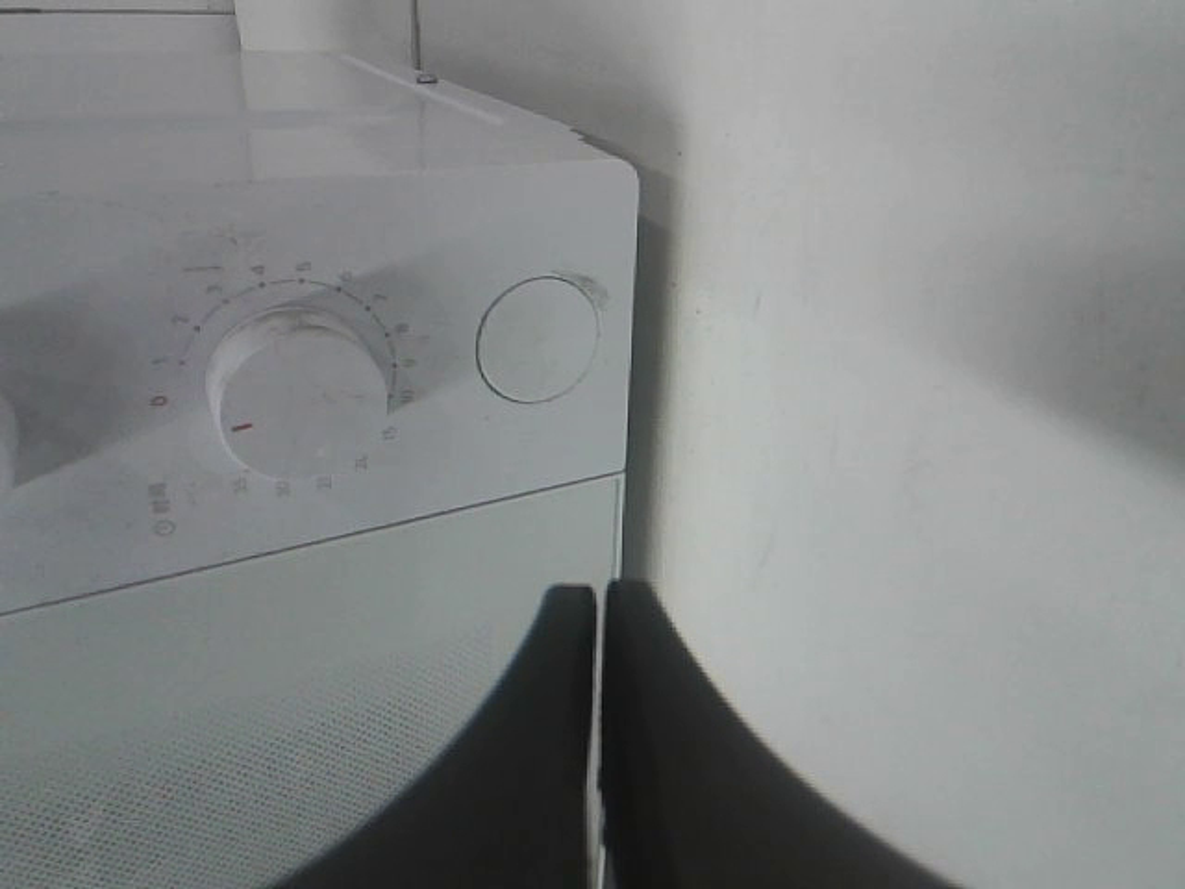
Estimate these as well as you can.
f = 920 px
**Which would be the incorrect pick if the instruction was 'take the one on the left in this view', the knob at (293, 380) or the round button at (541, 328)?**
the round button

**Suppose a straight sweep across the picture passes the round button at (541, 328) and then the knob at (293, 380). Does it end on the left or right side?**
left

